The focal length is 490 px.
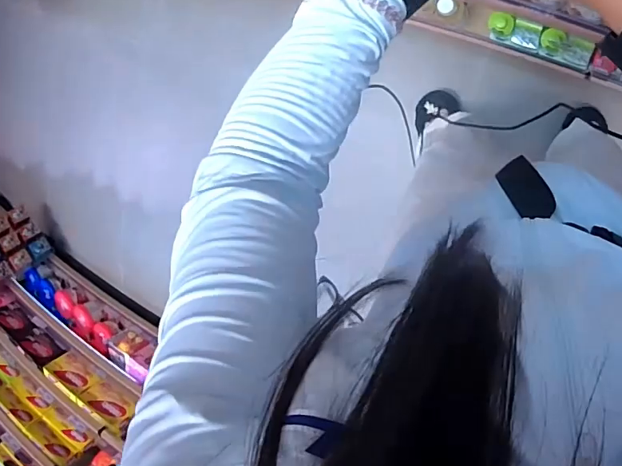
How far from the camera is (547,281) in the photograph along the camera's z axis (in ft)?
0.713

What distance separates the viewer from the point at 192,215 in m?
0.290

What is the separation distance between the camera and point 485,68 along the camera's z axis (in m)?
1.356

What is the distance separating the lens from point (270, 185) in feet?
0.983

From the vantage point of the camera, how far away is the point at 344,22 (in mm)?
316

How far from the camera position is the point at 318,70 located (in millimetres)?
314

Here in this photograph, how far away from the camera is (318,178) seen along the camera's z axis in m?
0.331

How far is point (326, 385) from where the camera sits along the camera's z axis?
18.0 centimetres
